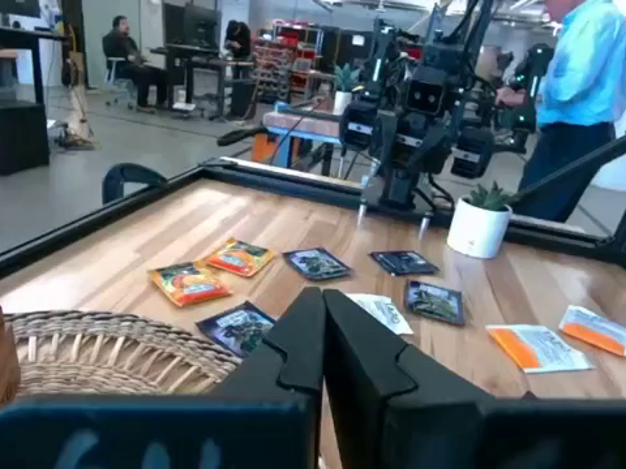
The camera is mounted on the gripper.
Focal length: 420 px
[request] If I'm looking through this camera, how far away is the surface at (x=17, y=164)?
[reply] Maybe 302cm.
[request] How far off is the surface at (x=178, y=267) from whoever took this picture?
[reply] Roughly 47cm.
[request] Distance of the surface at (x=209, y=120) from the lens?
[reply] About 507cm from the camera.
[request] Is the surface at (x=72, y=175) located more distant from the camera compared to the surface at (x=129, y=82)?
[reply] No
[request] What's the distance from my viewpoint to the surface at (x=330, y=130)?
[reply] Maybe 181cm.
[request] Depth to the surface at (x=330, y=214), please.
[reply] Roughly 72cm.
